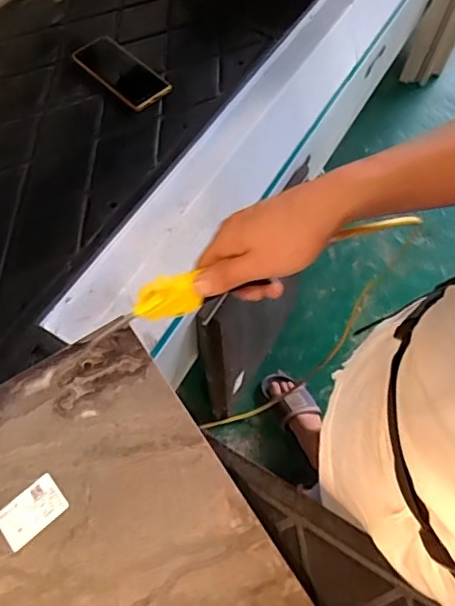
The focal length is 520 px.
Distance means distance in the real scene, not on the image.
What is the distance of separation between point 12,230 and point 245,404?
3.153 ft

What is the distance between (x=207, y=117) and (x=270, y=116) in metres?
0.141

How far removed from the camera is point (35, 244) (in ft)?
2.183

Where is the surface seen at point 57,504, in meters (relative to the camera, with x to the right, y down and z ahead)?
(-0.167, 0.190, 0.521)

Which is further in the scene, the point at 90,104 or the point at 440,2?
the point at 440,2

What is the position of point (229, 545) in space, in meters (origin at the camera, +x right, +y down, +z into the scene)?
(-0.001, 0.223, 0.520)

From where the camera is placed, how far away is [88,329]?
0.674m

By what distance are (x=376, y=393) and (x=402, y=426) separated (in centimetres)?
8.6

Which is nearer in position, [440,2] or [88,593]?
[88,593]

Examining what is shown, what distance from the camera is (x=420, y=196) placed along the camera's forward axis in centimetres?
41.4

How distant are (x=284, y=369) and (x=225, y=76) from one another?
927 mm

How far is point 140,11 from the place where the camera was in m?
0.882

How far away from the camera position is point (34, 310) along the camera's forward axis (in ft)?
2.066

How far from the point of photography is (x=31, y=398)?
22.19 inches

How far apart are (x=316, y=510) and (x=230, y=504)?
0.307 feet

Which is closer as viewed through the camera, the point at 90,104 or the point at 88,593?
the point at 88,593

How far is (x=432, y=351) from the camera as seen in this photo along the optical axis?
41.0cm

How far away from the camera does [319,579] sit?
0.533 meters

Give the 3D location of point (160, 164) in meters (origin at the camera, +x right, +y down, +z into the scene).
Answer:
(-0.102, -0.210, 0.746)

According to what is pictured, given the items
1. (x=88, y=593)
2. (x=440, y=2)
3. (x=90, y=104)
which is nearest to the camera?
(x=88, y=593)

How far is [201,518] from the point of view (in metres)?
0.527

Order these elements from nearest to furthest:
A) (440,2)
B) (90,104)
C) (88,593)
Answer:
1. (88,593)
2. (90,104)
3. (440,2)

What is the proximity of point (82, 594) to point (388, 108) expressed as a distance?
78.96 inches
